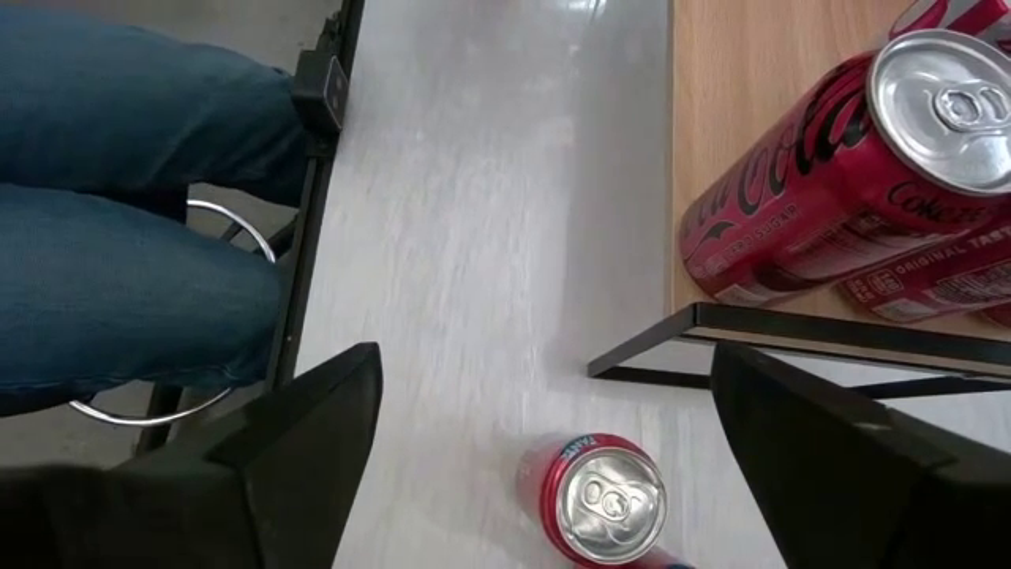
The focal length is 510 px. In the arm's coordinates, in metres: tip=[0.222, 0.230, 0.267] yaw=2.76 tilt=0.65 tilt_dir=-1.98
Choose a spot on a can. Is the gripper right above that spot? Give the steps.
Can: pixel (872, 176)
Where the gripper would land: (509, 420)
Offset right in the picture ≈ 0.098 m
Offset up in the picture ≈ 0.060 m
Picture right, in the arm's axes = (cos(yaw), sin(yaw)) = (cos(2.76), sin(2.76)) = (-0.928, 0.372)
Picture up, in the arm's axes = (-sin(yaw), cos(yaw)) = (-0.372, -0.928)
Move = offset right · picture right + offset up · picture up = 0.098 · (-0.928, 0.372) + 0.060 · (-0.372, -0.928) = (-0.113, -0.019) m
New position = tip + move = (0.222, 0.230) + (-0.113, -0.019) = (0.109, 0.211) m
Length of the move = √((-0.113)² + (-0.019)²) = 0.115 m
Lined up (within 0.02 m)? 0.115 ≥ 0.02, so no
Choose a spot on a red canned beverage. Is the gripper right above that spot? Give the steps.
Red canned beverage: pixel (950, 278)
Where the gripper would land: (509, 420)
Offset right in the picture ≈ 0.168 m
Offset up in the picture ≈ 0.047 m
Picture right, in the arm's axes = (cos(yaw), sin(yaw)) = (cos(2.76), sin(2.76)) = (-0.928, 0.372)
Picture up, in the arm's axes = (-sin(yaw), cos(yaw)) = (-0.372, -0.928)
Move = offset right · picture right + offset up · picture up = 0.168 · (-0.928, 0.372) + 0.047 · (-0.372, -0.928) = (-0.173, 0.019) m
New position = tip + move = (0.222, 0.230) + (-0.173, 0.019) = (0.049, 0.249) m
Length of the move = √((-0.173)² + 0.019²) = 0.174 m
Lined up (within 0.02 m)? 0.174 ≥ 0.02, so no
